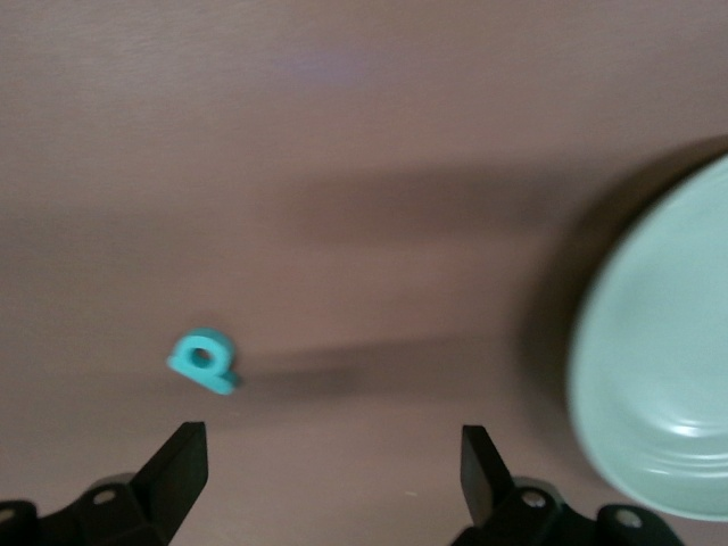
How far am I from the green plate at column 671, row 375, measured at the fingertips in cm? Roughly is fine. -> The green plate at column 671, row 375 is located 17cm from the end effector's fingertips.
